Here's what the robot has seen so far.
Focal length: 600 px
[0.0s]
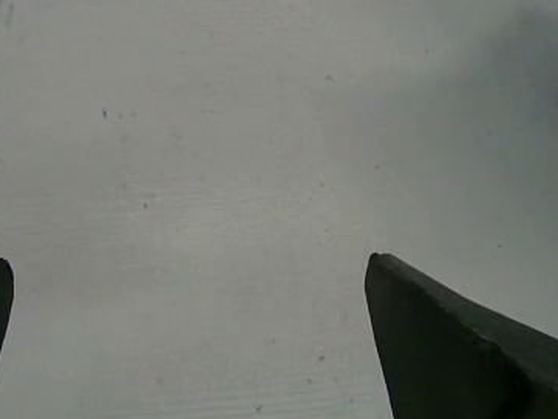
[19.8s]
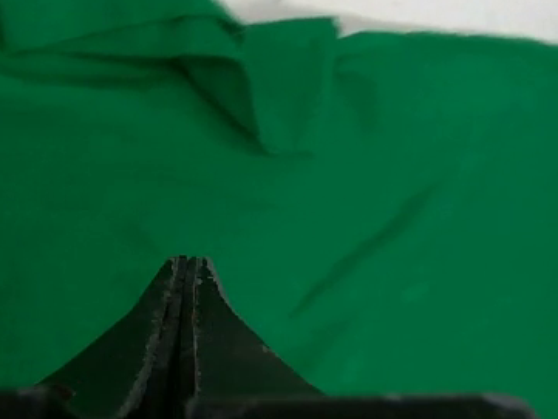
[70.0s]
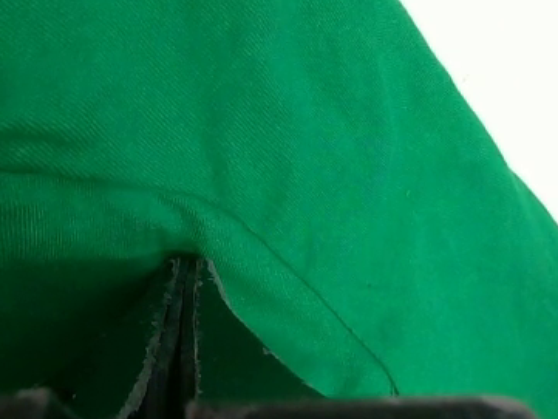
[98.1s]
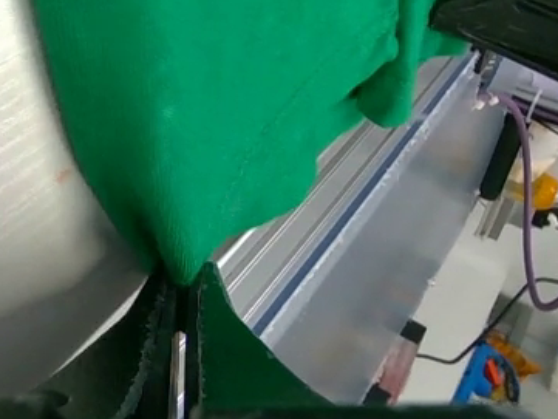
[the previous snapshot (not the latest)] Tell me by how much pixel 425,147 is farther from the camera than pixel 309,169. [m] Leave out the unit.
0.04
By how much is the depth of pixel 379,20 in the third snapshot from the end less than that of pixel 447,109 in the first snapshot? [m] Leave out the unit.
0.13
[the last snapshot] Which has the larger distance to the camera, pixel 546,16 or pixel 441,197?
pixel 441,197
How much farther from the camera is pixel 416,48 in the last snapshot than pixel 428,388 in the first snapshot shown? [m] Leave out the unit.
0.10
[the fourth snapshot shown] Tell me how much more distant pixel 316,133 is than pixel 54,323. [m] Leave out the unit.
0.06
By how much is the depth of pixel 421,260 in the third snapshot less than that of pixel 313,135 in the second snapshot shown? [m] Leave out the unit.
0.08
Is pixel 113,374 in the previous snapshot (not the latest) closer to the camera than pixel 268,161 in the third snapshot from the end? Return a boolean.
True
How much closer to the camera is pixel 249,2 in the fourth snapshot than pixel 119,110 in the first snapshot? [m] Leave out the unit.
0.24
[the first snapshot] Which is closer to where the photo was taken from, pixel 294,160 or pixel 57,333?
pixel 57,333
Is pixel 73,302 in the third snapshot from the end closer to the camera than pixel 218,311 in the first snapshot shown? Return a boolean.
True
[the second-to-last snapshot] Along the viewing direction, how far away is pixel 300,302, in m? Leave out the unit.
0.17
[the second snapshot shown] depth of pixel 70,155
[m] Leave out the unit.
0.23
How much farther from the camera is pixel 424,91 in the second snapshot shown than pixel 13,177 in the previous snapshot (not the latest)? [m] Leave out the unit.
0.23
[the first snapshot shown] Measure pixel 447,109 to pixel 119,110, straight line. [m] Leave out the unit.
0.24
